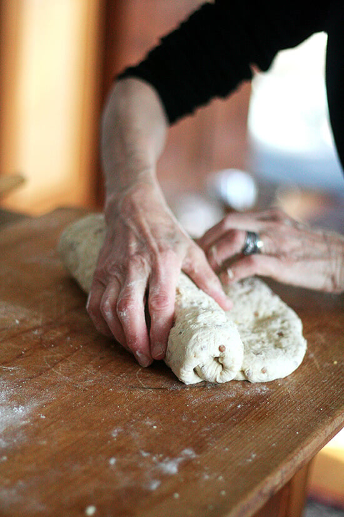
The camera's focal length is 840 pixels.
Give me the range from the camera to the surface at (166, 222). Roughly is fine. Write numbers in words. eighty-six centimetres
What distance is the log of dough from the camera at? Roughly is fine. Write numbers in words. seventy-eight centimetres
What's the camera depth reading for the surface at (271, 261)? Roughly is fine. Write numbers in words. ninety centimetres
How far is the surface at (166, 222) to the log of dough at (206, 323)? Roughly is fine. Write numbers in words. thirteen centimetres
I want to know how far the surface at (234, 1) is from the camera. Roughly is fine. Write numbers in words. one hundred one centimetres
